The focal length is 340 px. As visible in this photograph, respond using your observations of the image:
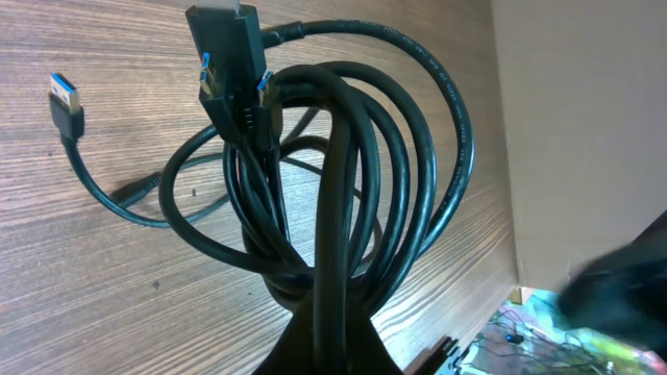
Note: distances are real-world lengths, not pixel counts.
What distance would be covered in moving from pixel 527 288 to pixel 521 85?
502 millimetres

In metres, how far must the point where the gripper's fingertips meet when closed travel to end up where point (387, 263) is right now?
0.023

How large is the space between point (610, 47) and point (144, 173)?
0.850 m

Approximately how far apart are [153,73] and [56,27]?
0.063 m

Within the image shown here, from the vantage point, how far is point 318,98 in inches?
4.60

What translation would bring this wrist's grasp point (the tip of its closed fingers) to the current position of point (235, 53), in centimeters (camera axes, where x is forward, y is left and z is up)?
(1.2, 3.1, 7.7)

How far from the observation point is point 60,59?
23.0 cm

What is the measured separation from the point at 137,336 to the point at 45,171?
0.136 meters

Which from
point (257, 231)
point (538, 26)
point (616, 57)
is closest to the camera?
point (257, 231)

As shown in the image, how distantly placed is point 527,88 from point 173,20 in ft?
2.537

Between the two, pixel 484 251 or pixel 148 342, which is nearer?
pixel 148 342

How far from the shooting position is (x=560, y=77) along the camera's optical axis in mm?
732

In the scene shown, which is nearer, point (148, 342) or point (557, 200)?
point (148, 342)

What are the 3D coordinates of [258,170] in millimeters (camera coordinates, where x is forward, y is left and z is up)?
(129, 29, 7)

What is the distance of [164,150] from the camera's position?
27.5 centimetres

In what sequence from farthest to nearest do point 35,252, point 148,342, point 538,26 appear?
point 538,26, point 148,342, point 35,252

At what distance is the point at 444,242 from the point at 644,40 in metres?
0.541

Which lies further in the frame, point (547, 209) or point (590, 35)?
point (547, 209)

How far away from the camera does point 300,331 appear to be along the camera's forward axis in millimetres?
68

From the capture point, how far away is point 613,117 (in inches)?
26.74

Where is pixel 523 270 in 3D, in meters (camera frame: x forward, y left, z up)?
(0.849, -0.479, -0.207)

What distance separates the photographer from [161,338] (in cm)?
26.8

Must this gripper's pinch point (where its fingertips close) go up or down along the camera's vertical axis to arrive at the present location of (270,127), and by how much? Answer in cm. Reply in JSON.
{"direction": "up", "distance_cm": 5.5}

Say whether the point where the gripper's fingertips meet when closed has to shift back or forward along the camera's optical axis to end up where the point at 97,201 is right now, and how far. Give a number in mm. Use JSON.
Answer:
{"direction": "forward", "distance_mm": 146}

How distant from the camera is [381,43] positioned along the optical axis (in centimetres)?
48.6

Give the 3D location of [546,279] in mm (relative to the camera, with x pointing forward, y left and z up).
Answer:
(818, -518, -223)

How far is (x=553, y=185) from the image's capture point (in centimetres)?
77.3
